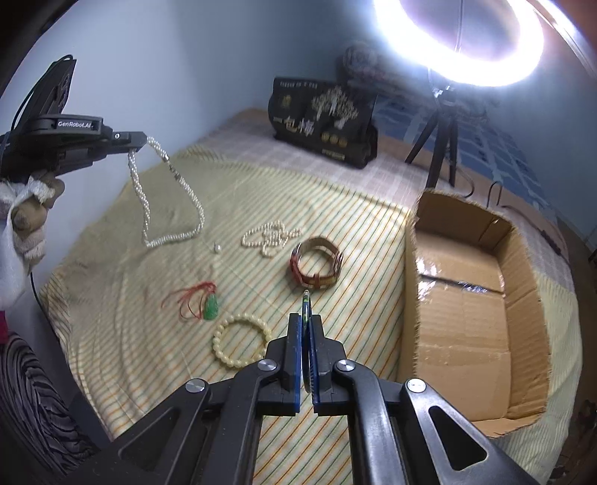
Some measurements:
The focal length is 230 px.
> Given the tripod at (x=444, y=142) and the striped cloth at (x=112, y=299), return the one farther from the camera.
the tripod
> Please compare the brown leather watch at (x=317, y=267) and the black gift bag at (x=323, y=121) and say which is nearer to the camera.
the brown leather watch
> Estimate depth: the loose pearl at (x=216, y=247). No need to be exact.
28 centimetres
> Give me the depth of the open cardboard box at (x=474, y=299). No need to be exact.
22 centimetres
> Which is the more faraway one, the spot at pixel (x=370, y=243) or the spot at pixel (x=396, y=132)?
the spot at pixel (x=396, y=132)
